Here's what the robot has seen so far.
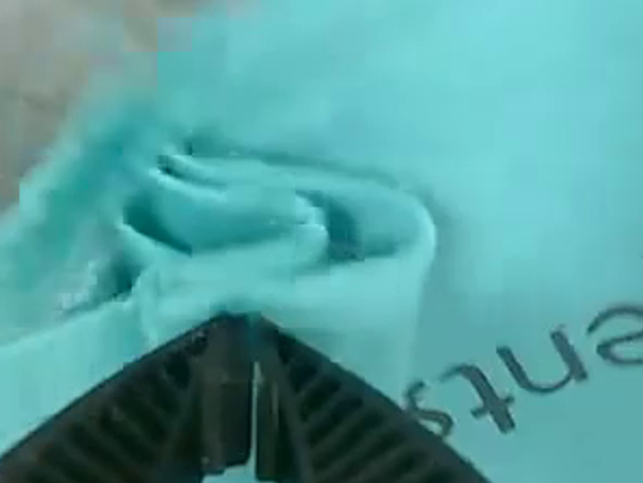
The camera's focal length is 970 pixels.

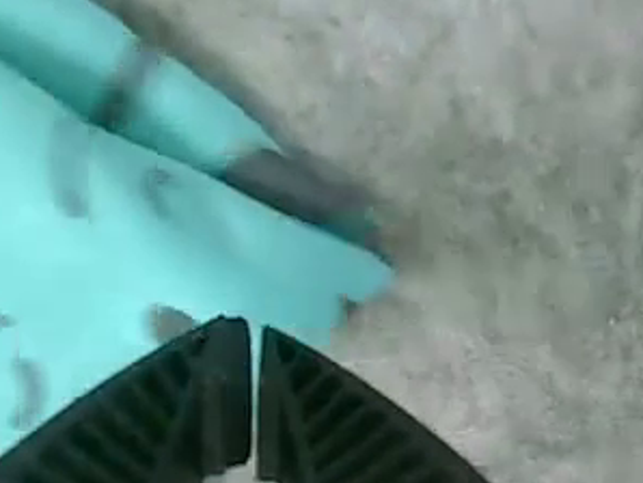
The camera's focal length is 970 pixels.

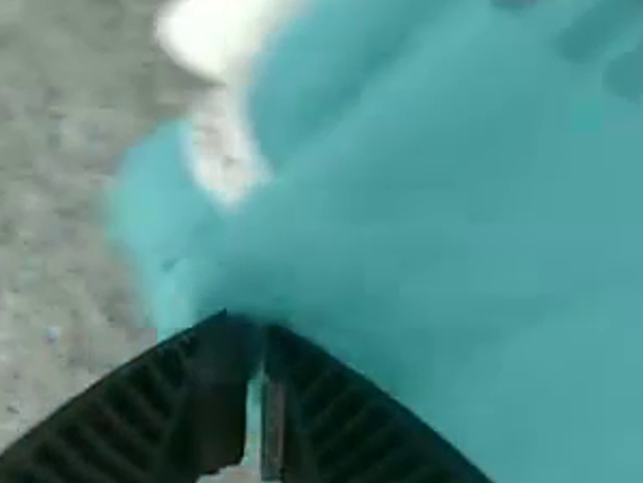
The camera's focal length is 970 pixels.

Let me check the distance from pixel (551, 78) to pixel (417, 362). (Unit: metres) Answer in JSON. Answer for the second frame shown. {"value_m": 0.053}
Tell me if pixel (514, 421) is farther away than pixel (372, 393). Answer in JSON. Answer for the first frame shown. {"value": true}
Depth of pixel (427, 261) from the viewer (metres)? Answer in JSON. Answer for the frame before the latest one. {"value_m": 0.161}
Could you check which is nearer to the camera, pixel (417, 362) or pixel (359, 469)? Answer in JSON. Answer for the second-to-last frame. {"value": "pixel (359, 469)"}
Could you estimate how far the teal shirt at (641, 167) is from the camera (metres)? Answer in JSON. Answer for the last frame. {"value_m": 0.124}
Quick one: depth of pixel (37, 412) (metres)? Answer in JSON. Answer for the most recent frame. {"value_m": 0.213}
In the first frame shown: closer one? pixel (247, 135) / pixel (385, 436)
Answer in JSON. {"value": "pixel (385, 436)"}
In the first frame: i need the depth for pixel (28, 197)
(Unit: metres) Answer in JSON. {"value_m": 0.143}
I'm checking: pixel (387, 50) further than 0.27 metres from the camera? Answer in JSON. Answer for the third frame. {"value": false}
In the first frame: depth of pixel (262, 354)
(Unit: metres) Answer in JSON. {"value_m": 0.128}
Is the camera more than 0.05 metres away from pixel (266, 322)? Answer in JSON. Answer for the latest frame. {"value": true}
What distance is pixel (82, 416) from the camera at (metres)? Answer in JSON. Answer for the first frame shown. {"value_m": 0.109}
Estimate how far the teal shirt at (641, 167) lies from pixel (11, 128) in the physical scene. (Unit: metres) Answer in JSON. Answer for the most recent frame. {"value_m": 0.112}
